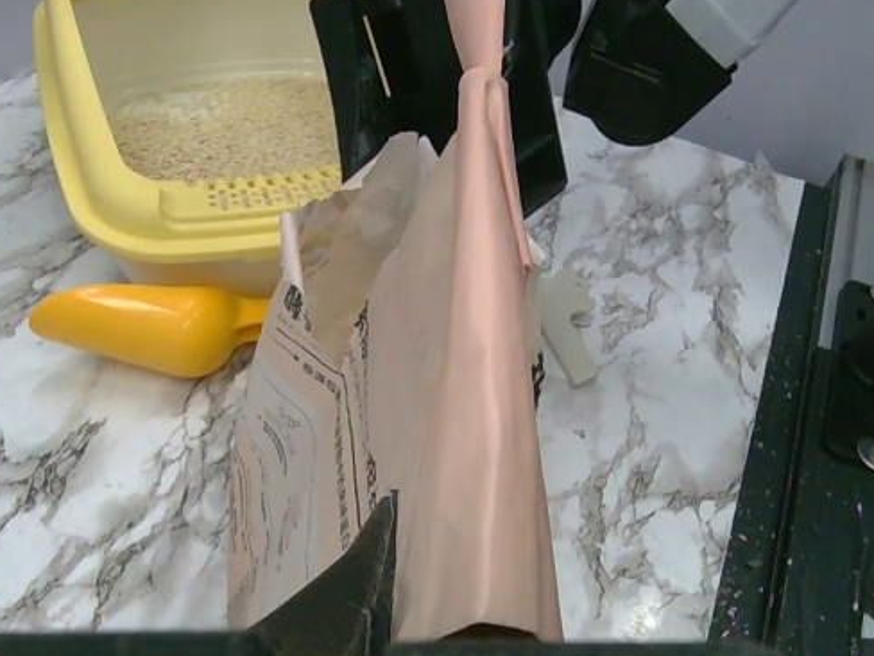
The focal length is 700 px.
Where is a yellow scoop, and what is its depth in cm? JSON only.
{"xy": [169, 330], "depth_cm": 41.4}
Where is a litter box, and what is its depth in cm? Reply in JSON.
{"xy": [108, 45], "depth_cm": 59.6}
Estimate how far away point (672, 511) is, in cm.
43.8
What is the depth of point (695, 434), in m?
0.477
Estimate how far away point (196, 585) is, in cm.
37.3
